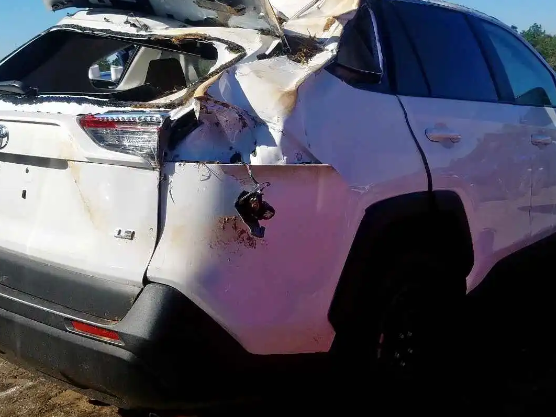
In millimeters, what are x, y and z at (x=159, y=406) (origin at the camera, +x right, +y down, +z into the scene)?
(-379, 631, 2064)

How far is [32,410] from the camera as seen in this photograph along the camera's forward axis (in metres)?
3.11

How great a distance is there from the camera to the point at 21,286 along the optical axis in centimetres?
229

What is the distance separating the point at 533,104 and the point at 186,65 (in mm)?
2041

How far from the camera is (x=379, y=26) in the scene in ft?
9.30

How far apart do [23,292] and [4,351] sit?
0.27 metres

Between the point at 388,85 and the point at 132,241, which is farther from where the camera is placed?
the point at 388,85

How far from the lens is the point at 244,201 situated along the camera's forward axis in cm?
201

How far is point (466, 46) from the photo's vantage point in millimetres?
3374

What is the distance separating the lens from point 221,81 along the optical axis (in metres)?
2.07

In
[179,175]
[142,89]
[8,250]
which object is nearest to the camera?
[179,175]

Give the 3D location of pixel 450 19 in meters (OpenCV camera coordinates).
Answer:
(0.92, -1.01, 3.36)

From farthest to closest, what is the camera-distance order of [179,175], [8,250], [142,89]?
1. [142,89]
2. [8,250]
3. [179,175]

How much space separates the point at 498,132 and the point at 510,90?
19.1 inches

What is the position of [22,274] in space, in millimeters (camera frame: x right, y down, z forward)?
(-914, 235, 2290)

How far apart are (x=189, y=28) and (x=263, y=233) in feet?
3.24

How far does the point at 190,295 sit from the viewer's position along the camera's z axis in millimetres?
1965

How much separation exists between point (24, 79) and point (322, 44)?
1.51 metres

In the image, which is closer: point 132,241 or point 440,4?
point 132,241

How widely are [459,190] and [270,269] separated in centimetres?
120

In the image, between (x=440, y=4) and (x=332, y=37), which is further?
(x=440, y=4)

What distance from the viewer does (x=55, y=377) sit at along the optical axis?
2266 millimetres

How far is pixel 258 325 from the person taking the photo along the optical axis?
2.10 meters
